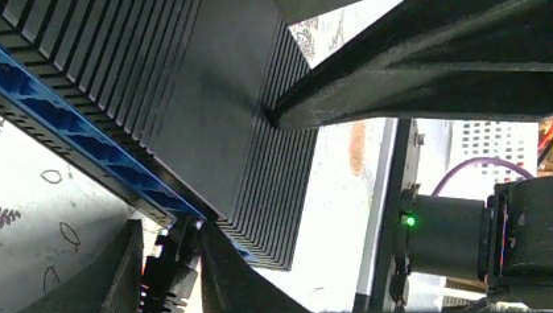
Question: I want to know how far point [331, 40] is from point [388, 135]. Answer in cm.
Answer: 16.7

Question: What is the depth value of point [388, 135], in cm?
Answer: 46.0

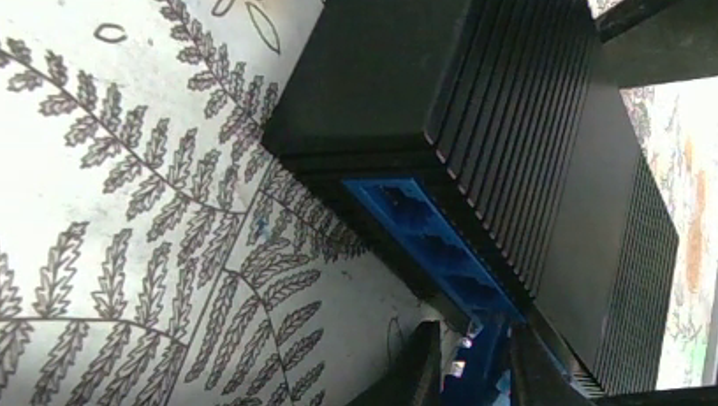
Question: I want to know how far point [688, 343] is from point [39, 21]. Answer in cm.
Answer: 34.8

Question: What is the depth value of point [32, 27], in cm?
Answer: 8.9

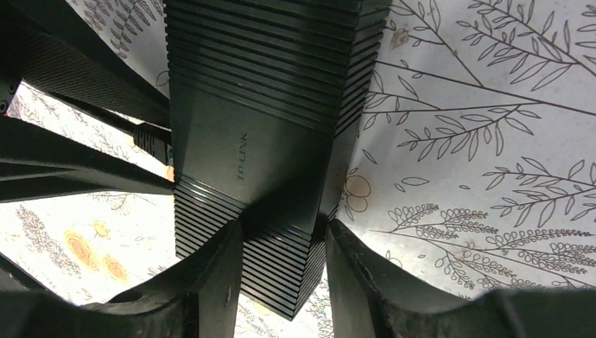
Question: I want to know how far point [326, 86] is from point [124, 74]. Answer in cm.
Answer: 8.3

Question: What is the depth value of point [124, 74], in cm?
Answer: 14.1

